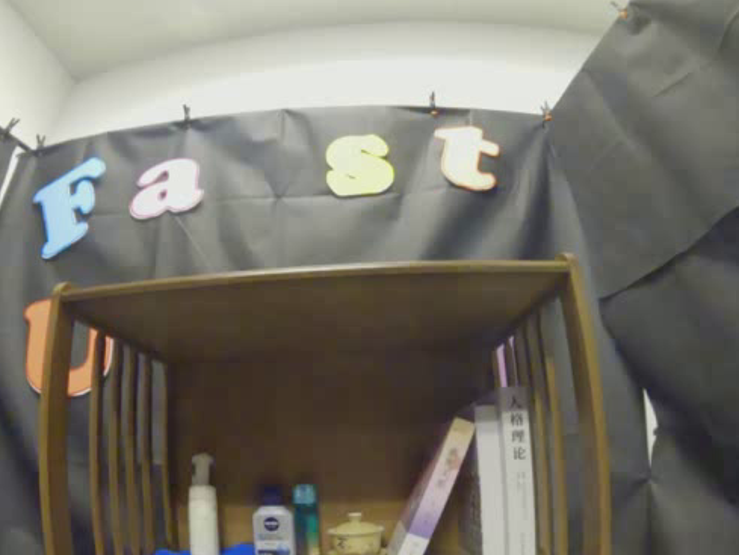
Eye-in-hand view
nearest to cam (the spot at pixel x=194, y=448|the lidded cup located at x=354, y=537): The lidded cup located at x=354, y=537.
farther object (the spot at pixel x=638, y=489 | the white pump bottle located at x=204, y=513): The spot at pixel x=638, y=489.
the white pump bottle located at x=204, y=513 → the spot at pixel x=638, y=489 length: 94.2 cm.
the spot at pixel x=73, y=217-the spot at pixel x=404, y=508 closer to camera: The spot at pixel x=404, y=508.
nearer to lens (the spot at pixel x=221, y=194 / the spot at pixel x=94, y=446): The spot at pixel x=94, y=446.
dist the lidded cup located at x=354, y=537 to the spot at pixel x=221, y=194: 115.3 cm.
